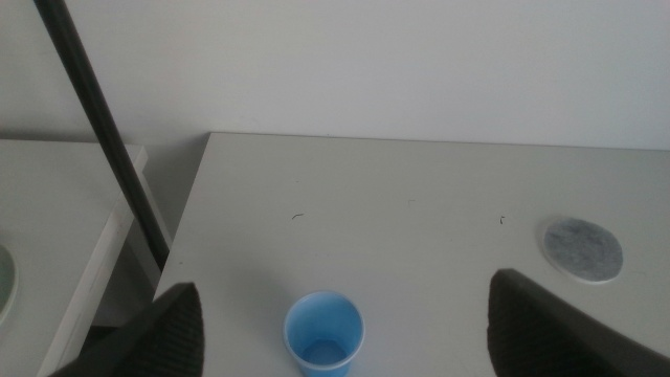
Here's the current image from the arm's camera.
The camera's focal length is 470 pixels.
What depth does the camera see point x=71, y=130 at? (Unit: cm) 71.9
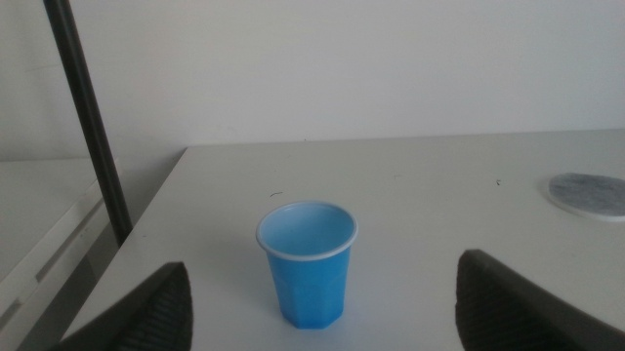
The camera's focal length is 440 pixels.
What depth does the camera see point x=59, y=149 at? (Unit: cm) 67.5
